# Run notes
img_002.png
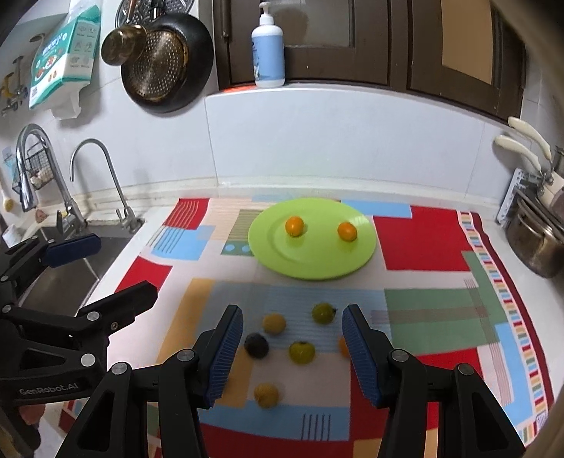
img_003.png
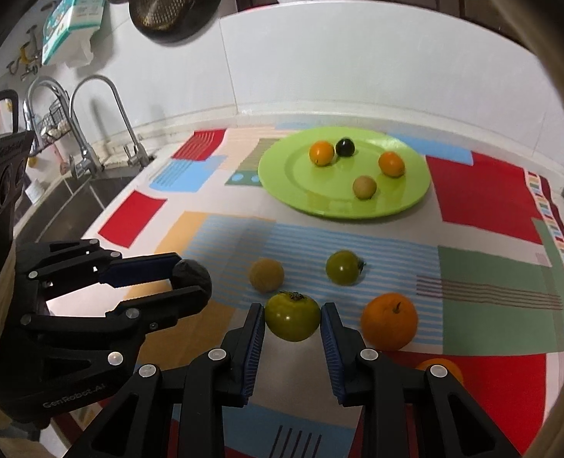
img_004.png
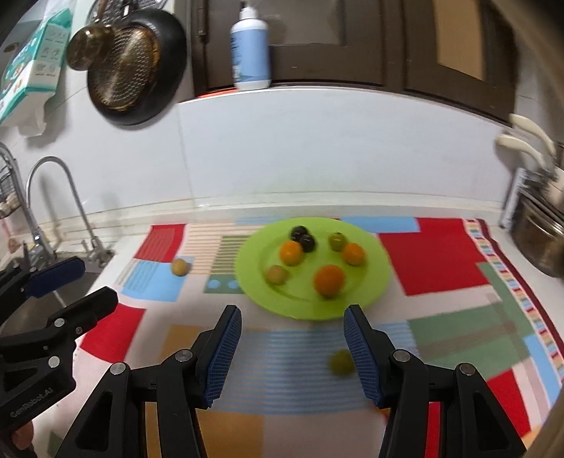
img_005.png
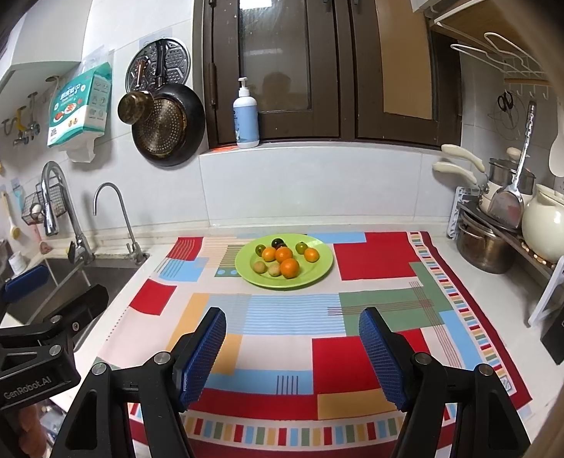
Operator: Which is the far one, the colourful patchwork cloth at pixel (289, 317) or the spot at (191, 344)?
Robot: The colourful patchwork cloth at pixel (289, 317)
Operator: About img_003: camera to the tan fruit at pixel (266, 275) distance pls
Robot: 179 mm
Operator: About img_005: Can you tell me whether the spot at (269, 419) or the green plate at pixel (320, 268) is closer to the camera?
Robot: The spot at (269, 419)
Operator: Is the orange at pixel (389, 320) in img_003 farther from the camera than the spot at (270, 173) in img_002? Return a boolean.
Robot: False
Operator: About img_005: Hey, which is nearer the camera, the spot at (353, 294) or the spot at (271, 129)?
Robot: The spot at (353, 294)
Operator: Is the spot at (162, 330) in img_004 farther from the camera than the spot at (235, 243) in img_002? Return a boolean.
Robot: False
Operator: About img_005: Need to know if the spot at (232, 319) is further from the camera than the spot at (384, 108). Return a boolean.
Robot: False
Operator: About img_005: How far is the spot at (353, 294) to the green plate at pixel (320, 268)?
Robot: 91 mm
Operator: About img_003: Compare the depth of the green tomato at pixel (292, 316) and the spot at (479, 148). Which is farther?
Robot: The spot at (479, 148)
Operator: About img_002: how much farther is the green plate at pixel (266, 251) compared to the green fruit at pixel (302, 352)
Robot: 148 mm
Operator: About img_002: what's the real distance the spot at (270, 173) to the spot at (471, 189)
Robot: 479 mm
